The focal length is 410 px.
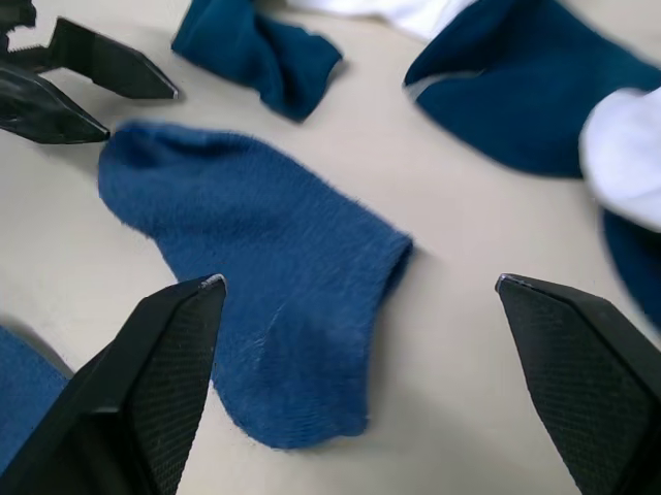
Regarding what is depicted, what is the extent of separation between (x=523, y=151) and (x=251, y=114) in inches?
5.30

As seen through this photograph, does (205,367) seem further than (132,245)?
No

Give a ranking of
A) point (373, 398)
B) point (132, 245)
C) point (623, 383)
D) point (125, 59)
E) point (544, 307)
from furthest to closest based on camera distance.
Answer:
1. point (125, 59)
2. point (132, 245)
3. point (373, 398)
4. point (544, 307)
5. point (623, 383)

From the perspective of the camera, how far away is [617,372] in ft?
0.201

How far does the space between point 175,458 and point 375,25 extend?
0.769 feet

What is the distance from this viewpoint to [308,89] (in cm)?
20.6

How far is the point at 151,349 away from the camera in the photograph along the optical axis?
0.206ft

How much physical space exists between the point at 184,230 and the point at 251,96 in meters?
0.092

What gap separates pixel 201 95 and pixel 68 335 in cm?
14.3

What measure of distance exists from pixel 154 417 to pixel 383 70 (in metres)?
0.196

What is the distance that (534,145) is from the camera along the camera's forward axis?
0.162 m

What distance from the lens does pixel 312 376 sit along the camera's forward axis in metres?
0.136

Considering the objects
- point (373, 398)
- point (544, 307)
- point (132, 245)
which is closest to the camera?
point (544, 307)

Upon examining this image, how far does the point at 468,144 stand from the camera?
0.575 ft

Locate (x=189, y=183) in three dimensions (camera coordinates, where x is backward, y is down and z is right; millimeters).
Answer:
(-178, -28, -62)

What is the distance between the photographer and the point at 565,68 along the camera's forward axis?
0.556ft

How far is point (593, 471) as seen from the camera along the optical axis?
67mm

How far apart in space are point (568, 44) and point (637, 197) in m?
0.084

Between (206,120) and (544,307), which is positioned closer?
(544,307)

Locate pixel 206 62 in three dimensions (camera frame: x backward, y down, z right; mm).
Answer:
(-237, -110, -74)

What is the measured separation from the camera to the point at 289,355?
0.461ft

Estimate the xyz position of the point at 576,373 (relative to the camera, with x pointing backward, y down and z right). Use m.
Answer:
(-0.071, 0.023, 0.044)

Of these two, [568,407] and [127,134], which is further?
[127,134]
